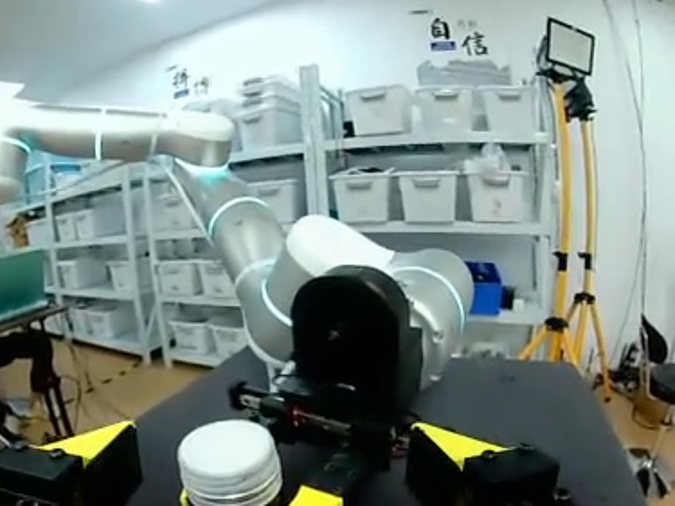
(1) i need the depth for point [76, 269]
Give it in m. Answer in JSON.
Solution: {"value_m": 2.42}
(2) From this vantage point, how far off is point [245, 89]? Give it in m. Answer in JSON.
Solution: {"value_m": 1.91}
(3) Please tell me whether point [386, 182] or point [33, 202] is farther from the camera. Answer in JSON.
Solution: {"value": "point [33, 202]"}
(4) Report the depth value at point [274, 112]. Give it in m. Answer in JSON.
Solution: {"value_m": 1.86}
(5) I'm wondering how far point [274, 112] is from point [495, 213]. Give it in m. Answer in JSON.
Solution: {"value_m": 1.19}
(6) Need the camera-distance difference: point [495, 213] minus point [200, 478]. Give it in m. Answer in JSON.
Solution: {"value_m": 1.52}
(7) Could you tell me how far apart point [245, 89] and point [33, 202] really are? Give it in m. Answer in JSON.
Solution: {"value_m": 2.39}
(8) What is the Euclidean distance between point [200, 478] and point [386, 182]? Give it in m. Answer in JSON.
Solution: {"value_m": 1.72}
